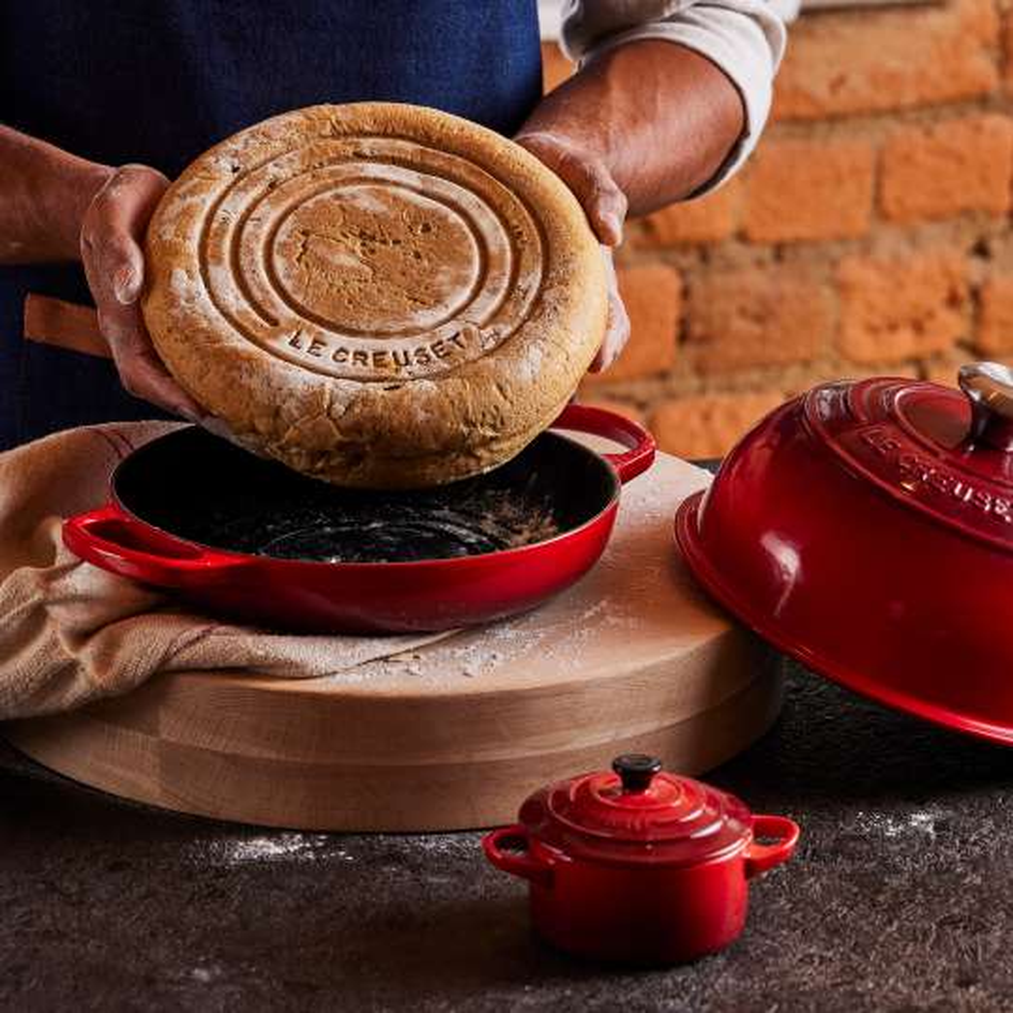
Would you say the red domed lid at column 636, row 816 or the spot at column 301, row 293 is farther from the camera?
spot at column 301, row 293
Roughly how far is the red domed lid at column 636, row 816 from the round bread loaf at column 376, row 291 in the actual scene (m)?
0.33
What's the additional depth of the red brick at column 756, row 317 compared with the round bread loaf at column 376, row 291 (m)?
1.09
